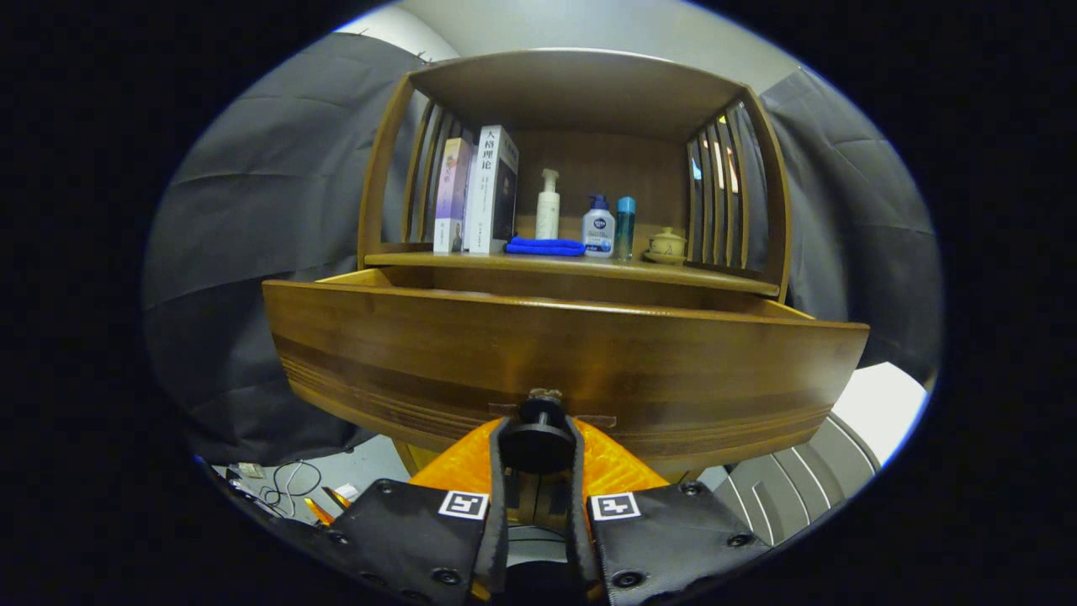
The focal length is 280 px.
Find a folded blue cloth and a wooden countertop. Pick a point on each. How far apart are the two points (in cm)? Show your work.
Folded blue cloth: pixel (545, 247), depth ≈ 44.9 cm
Wooden countertop: pixel (707, 277), depth ≈ 26.0 cm
Difference in the image plane ≈ 19.2 cm
Depth difference = 44.9 - 26.0 = 18.9 cm
Distance = sqrt(difference in the image plane^2 + depth difference^2) = sqrt(19.2^2 + 18.9^2) = 26.9 cm
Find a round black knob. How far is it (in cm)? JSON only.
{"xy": [538, 439], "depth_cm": 10.4}
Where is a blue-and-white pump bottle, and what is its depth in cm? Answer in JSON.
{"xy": [598, 227], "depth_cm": 47.8}
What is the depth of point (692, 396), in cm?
12.9
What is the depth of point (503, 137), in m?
0.39
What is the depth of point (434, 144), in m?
0.39
